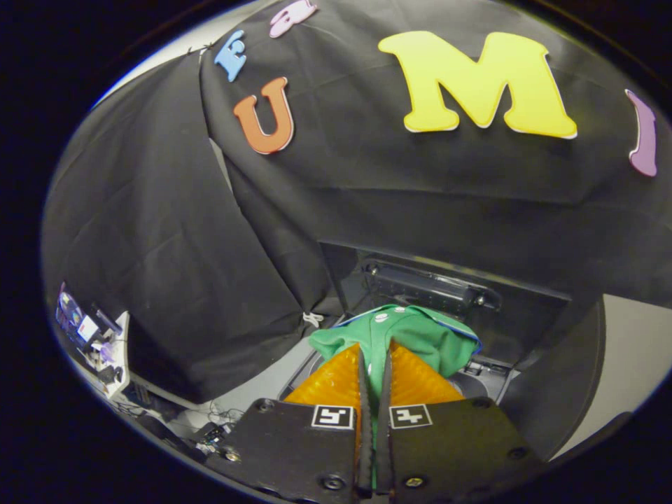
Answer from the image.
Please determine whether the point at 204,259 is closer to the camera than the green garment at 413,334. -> No.
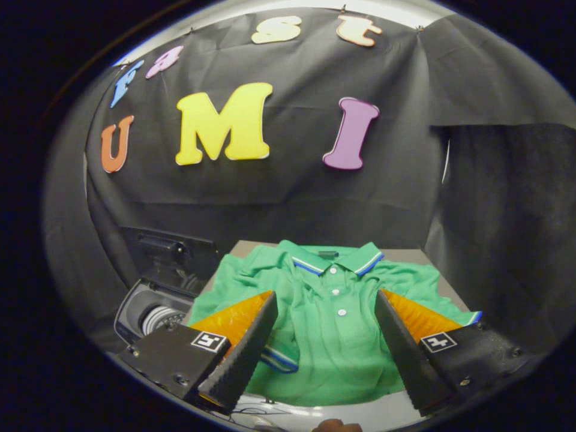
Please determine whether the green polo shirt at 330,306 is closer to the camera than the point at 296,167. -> Yes.
